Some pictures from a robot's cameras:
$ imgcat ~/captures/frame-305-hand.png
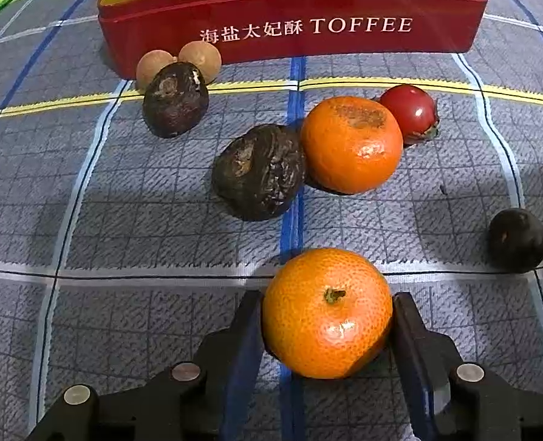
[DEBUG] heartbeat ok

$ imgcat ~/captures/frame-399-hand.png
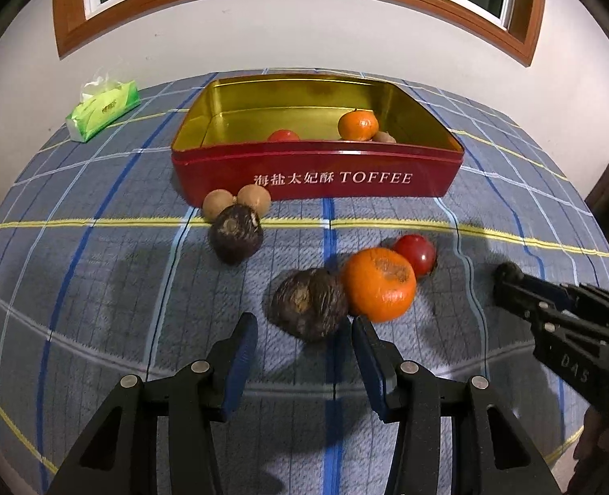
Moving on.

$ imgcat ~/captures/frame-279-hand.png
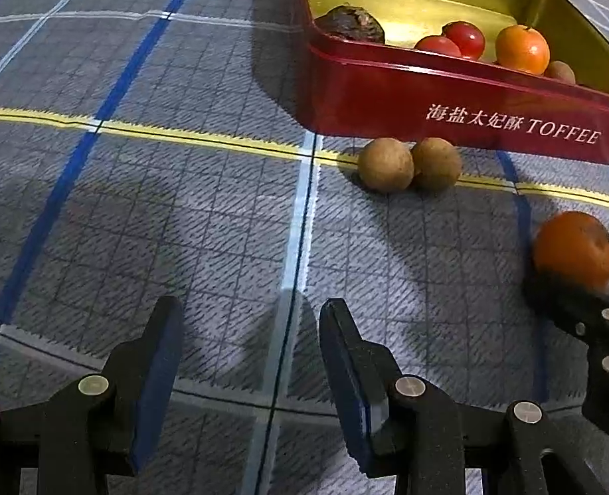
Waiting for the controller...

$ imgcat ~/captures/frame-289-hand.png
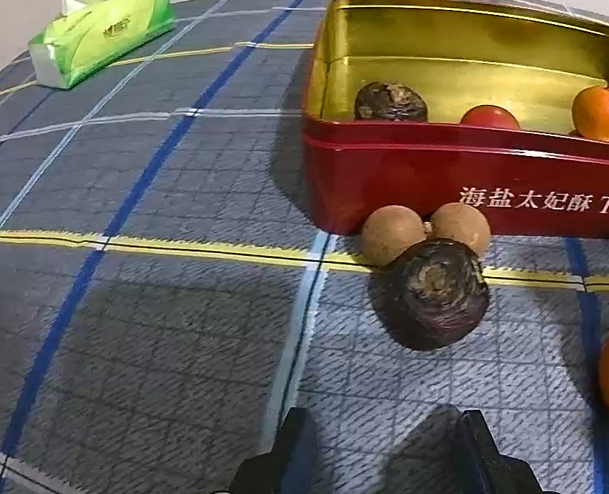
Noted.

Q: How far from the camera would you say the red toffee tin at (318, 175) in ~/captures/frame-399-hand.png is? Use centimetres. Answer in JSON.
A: {"result_cm": 17.1}
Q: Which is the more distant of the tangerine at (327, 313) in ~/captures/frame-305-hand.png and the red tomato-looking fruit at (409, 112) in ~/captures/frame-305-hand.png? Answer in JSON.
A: {"result": "red tomato-looking fruit"}
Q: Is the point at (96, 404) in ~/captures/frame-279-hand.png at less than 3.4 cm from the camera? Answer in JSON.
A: {"result": false}
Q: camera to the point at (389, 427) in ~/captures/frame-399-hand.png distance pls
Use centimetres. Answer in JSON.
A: {"result_cm": 9.9}
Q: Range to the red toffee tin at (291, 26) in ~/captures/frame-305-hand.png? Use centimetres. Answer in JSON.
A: {"result_cm": 18.6}
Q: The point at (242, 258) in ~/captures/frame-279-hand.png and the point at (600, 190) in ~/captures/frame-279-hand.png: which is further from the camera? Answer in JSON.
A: {"result": "point at (600, 190) in ~/captures/frame-279-hand.png"}
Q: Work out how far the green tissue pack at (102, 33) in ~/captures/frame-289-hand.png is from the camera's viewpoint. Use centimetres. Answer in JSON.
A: {"result_cm": 34.6}
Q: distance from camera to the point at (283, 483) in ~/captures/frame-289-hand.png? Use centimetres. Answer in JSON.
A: {"result_cm": 8.0}
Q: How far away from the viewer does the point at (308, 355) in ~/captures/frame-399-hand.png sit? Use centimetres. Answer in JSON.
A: {"result_cm": 12.2}
